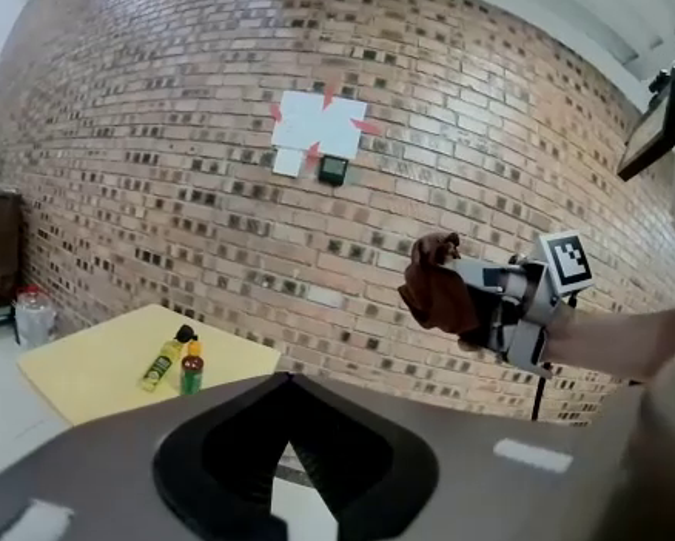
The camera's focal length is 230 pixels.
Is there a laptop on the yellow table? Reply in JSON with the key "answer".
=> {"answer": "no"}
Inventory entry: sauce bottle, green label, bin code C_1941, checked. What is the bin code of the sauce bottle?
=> The sauce bottle's bin code is C_1941.
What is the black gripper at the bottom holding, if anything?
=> The black gripper isn't holding anything.
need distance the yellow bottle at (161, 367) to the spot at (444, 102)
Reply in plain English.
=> approx 119.7 cm
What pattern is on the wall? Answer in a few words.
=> Brickwork with scattered dark bricks
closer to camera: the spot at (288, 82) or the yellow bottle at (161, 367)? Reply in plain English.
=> That's the yellow bottle at (161, 367).
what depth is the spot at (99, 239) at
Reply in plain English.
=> Roughly 79.0 cm.
